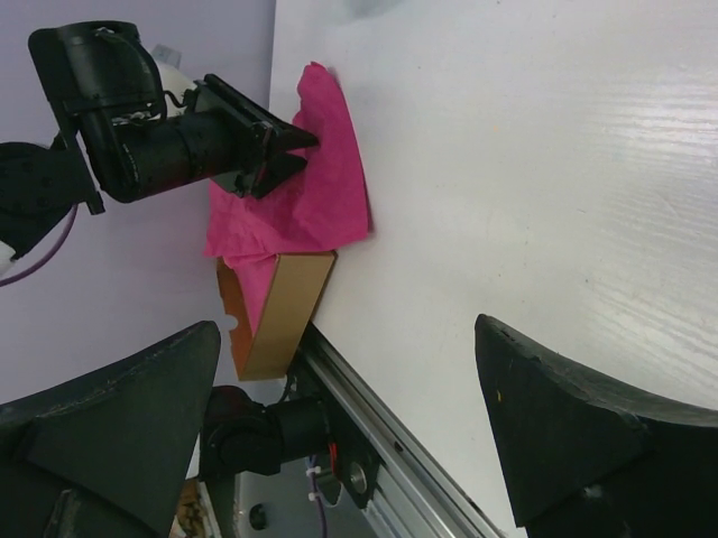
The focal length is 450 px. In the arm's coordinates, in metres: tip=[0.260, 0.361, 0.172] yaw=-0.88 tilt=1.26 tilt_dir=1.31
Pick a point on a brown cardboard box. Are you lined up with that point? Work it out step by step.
Brown cardboard box: at (263, 353)
Spot straight below the gripper: (602, 310)
Offset right in the image: about -0.365 m
Offset up in the image: about -0.067 m
Image right, in the arm's axes = (cos(yaw), sin(yaw)) = (cos(-0.88), sin(-0.88)) = (0.637, -0.771)
Image up, in the arm's axes = (-sin(yaw), cos(yaw)) = (0.771, 0.637)
Move = offset right * image right + offset up * image up = -0.365 * (0.637, -0.771) + (-0.067) * (0.771, 0.637) = (-0.284, 0.239) m
Target = tip + move = (0.260, 0.361) + (-0.284, 0.239) = (-0.024, 0.600) m
Length of the move = sqrt((-0.284)^2 + 0.239^2) = 0.371 m
Lined up (within 0.02 m)? 0.371 >= 0.02, so no
